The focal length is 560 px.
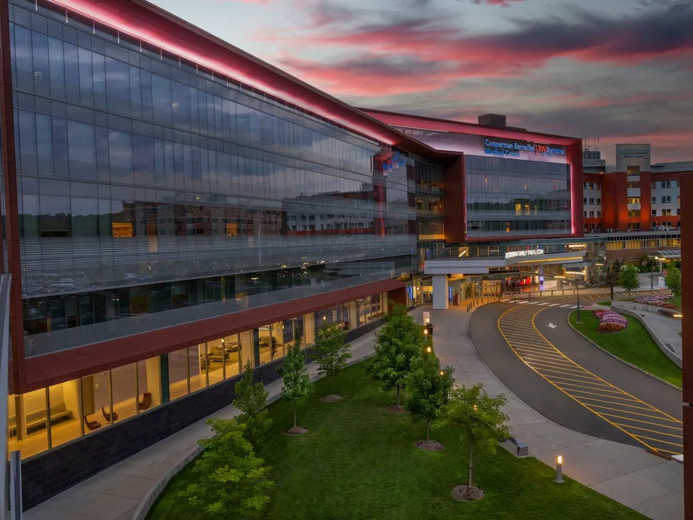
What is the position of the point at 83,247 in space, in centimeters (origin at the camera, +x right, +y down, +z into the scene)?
(-1129, -54, 2416)

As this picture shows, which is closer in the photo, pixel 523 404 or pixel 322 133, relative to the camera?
pixel 523 404

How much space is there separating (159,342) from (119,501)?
791 cm

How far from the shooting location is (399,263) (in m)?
65.2

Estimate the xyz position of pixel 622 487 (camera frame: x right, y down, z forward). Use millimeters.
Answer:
(10098, 8313, 20563)

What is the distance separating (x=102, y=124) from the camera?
82.4 feet

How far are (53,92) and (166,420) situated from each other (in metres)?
15.6

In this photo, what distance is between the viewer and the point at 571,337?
165 ft

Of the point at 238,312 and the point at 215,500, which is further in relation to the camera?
the point at 238,312

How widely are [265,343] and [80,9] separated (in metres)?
21.5

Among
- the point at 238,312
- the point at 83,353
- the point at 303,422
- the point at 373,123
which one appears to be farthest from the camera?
the point at 373,123

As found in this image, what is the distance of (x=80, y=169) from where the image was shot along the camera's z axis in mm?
24031

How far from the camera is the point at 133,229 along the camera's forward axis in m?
27.0

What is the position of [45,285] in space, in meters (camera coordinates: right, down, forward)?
(-11.94, 1.00, 22.30)

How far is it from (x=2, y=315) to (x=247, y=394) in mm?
18352

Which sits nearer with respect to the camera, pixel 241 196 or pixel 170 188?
pixel 170 188

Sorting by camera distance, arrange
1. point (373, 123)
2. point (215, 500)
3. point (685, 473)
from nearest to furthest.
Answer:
1. point (685, 473)
2. point (215, 500)
3. point (373, 123)

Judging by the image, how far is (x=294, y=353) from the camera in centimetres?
2964

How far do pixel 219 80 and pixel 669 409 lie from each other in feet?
104

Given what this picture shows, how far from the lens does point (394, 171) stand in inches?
2530

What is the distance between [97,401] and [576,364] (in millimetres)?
32343

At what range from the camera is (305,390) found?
2834 cm

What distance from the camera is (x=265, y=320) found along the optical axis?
114 ft
